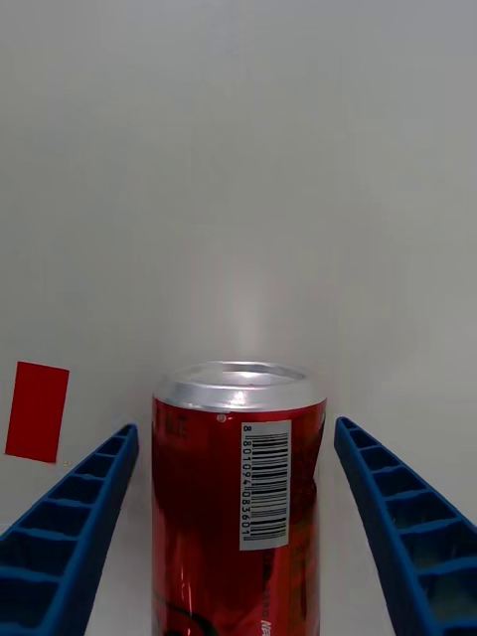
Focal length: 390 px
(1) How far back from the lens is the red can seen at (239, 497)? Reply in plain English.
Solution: The range from the camera to the red can seen at (239, 497) is 0.095 meters.
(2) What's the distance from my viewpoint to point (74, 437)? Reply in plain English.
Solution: Seen from the camera, point (74, 437) lies at a depth of 0.145 meters.
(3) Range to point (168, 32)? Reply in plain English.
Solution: From the lens, point (168, 32) is about 0.141 meters away.
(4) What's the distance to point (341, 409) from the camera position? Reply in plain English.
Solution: Along the camera's viewing axis, point (341, 409) is 0.149 meters out.
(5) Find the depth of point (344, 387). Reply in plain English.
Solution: Point (344, 387) has a depth from the camera of 0.149 meters.
